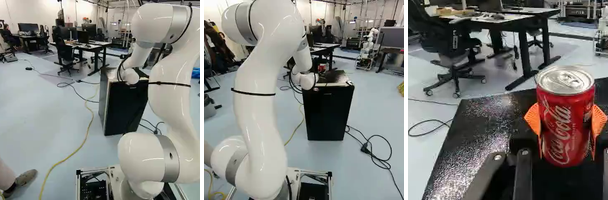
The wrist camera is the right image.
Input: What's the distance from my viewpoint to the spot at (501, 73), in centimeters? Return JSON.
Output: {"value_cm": 261.5}
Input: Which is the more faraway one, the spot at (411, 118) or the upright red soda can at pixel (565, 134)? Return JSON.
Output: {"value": "spot at (411, 118)"}
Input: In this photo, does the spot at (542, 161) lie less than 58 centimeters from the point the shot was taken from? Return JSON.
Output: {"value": true}
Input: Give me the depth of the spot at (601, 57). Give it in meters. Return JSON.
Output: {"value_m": 2.561}
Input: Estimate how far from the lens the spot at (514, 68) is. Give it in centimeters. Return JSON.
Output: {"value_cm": 269.1}
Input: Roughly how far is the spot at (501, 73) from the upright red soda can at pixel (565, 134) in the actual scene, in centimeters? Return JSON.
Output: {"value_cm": 248.9}
